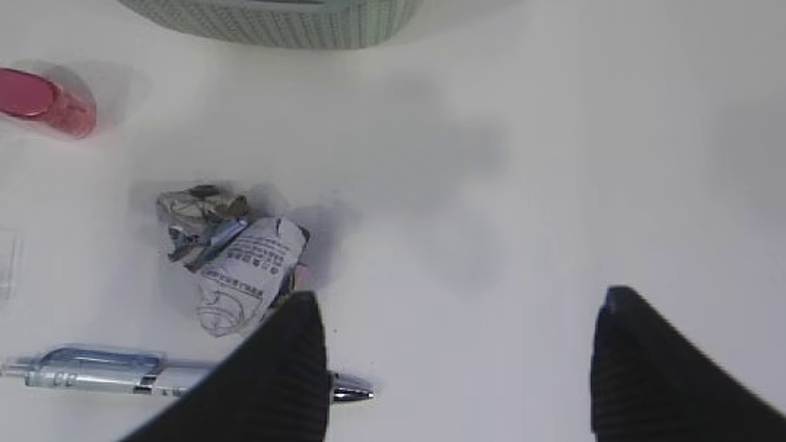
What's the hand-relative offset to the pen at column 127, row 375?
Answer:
left: 13.2 cm; down: 12.8 cm; forward: 13.5 cm
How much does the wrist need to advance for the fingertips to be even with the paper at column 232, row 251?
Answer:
15.5 cm
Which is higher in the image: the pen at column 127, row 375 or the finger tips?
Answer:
the finger tips
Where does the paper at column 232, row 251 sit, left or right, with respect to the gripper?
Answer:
left
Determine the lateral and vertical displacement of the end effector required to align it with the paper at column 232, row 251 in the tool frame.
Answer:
left: 9.0 cm; down: 8.3 cm
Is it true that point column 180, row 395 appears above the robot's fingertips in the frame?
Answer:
no
